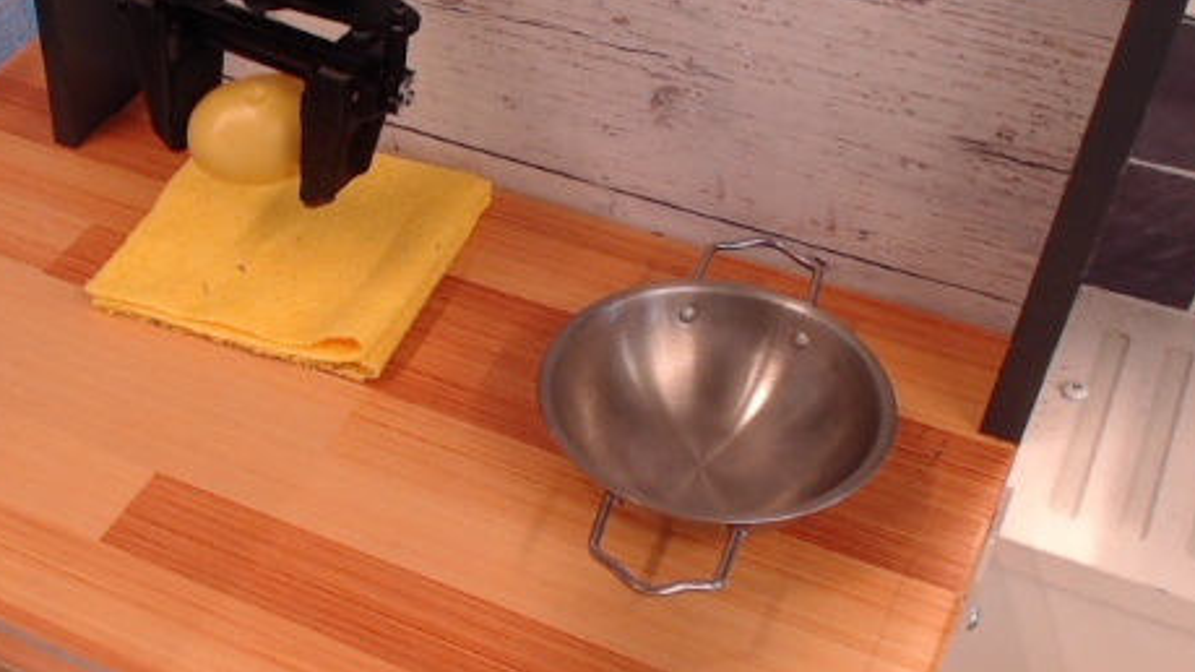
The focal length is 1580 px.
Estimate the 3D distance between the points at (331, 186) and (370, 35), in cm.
4.7
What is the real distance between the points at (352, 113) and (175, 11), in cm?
6.6
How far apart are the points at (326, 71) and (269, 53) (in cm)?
2.8
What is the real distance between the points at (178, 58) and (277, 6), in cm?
5.0
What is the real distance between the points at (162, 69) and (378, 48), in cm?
7.2
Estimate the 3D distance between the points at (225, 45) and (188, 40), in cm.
1.6
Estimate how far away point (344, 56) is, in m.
0.452
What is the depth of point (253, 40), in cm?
46.9
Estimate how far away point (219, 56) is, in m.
0.504
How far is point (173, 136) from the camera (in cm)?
50.0
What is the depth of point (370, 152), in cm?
48.8
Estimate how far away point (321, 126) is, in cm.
46.0
